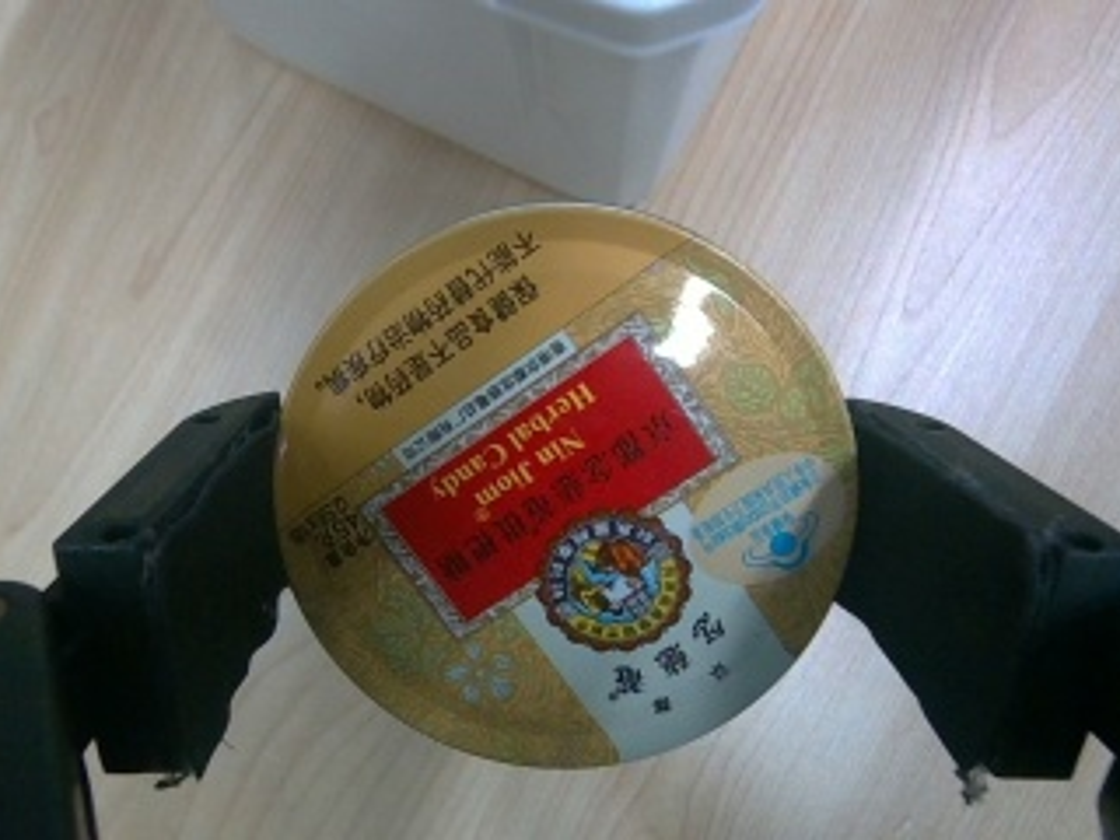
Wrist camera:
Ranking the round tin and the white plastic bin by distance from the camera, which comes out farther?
The white plastic bin.

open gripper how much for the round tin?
~68mm.

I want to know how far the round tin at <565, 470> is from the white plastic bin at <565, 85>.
~107mm.

